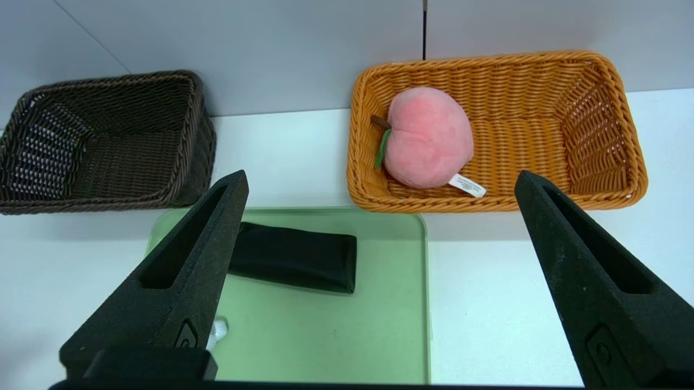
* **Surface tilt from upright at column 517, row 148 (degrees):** 88 deg
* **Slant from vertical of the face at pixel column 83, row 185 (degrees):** 88 deg
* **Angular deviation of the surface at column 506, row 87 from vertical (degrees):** 19 deg
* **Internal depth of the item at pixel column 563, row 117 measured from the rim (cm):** 8 centimeters
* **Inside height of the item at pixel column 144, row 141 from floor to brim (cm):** 10 centimeters
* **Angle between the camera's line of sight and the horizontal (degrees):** 64 deg
